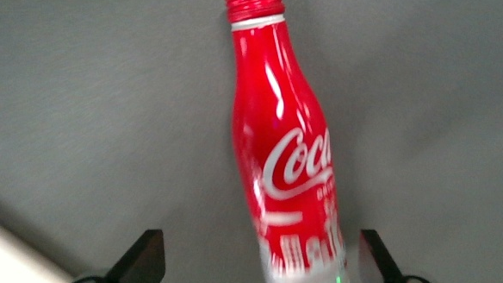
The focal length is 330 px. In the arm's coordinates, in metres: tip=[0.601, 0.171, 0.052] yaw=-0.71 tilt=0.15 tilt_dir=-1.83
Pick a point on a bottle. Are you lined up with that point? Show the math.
Bottle: pixel (288, 165)
Where the gripper would land: (257, 220)
Gap right in the picture ≈ 0.015 m
Gap up in the picture ≈ 0.031 m
Picture right, in the arm's axes = (cos(yaw), sin(yaw)) = (cos(-0.71), sin(-0.71)) = (0.758, -0.652)
Picture up, in the arm's axes = (-sin(yaw), cos(yaw)) = (0.652, 0.758)
Move = gap right × picture right + gap up × picture up = 0.015 × (0.758, -0.652) + 0.031 × (0.652, 0.758) = (0.032, 0.014) m
Target = tip + move = (0.601, 0.171) + (0.032, 0.014) = (0.633, 0.185) m
Distance to move = √(0.032² + 0.014²) = 0.035 m
Lined up (within 0.02 m)? 0.035 ≥ 0.02, so no
